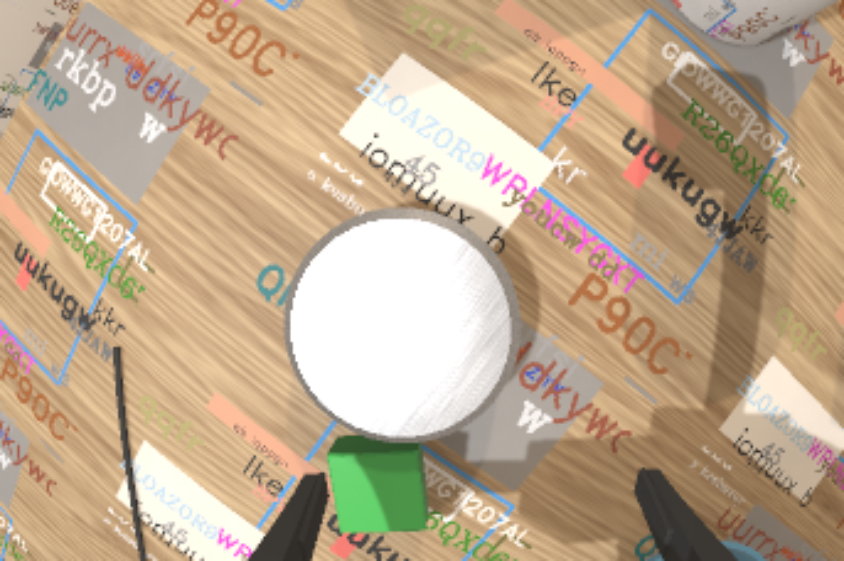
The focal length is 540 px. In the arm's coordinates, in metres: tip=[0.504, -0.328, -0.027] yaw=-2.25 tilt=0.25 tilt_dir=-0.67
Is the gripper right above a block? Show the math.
Block: at (377, 485)
Where the gripper would land: (476, 428)
Error right in the image ~ -0.039 m
Error up in the image ~ -0.016 m
Image right, in the arm's axes = (cos(yaw), sin(yaw)) = (cos(-2.25), sin(-2.25)) = (-0.628, -0.778)
Image up, in the arm's axes = (-sin(yaw), cos(yaw)) = (0.778, -0.628)
Move = error right * image right + error up * image up = -0.039 * (-0.628, -0.778) + (-0.016) * (0.778, -0.628) = (0.012, 0.040) m
Target = tip + move = (0.504, -0.328) + (0.012, 0.040) = (0.516, -0.288) m
Distance to move = sqrt(0.012**2 + 0.040**2) = 0.042 m
Lined up (within 0.02 m)? 0.042 >= 0.02, so no
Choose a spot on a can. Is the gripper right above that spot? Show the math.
Can: at (402, 326)
Where the gripper would land: (476, 428)
Error right in the image ~ -0.027 m
Error up in the image ~ 0.050 m
Image right, in the arm's axes = (cos(yaw), sin(yaw)) = (cos(-2.25), sin(-2.25)) = (-0.628, -0.778)
Image up, in the arm's axes = (-sin(yaw), cos(yaw)) = (0.778, -0.628)
Move = error right * image right + error up * image up = -0.027 * (-0.628, -0.778) + 0.050 * (0.778, -0.628) = (0.056, -0.010) m
Target = tip + move = (0.504, -0.328) + (0.056, -0.010) = (0.560, -0.338) m
Distance to move = sqrt(0.056**2 + (-0.010)**2) = 0.057 m
Lined up (within 0.02 m)? 0.057 >= 0.02, so no
